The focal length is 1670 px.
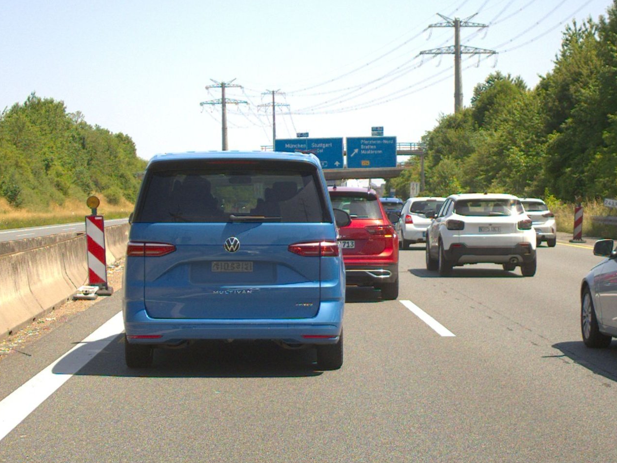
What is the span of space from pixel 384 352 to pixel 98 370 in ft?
10.3

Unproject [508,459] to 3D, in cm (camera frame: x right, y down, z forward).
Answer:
(116, 131, 973)

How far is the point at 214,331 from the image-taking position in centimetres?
1354

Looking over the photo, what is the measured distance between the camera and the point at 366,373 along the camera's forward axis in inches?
558

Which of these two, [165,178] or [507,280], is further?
[507,280]

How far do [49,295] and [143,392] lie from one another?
7.99 metres

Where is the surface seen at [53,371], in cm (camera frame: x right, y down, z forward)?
(-216, 118, 1418)

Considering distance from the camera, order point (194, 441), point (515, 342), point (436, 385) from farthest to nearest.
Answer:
point (515, 342)
point (436, 385)
point (194, 441)

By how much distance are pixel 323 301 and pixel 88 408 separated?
264 centimetres

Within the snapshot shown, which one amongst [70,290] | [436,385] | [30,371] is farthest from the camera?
[70,290]

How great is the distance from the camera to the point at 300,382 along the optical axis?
13.3 meters

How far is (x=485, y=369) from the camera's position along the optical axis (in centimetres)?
1447

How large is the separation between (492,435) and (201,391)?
307 centimetres

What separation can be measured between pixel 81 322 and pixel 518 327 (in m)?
5.11

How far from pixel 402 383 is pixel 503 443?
3.05m

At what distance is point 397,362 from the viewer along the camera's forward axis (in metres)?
15.4

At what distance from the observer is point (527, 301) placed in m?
23.5

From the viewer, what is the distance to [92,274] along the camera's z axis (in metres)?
26.5

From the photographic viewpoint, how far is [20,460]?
31.0ft

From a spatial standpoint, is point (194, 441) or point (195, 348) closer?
point (194, 441)

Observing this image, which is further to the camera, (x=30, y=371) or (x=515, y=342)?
(x=515, y=342)

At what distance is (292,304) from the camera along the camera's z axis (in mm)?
13633

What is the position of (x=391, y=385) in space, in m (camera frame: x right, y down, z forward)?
(0.66, 1.21, 13.24)
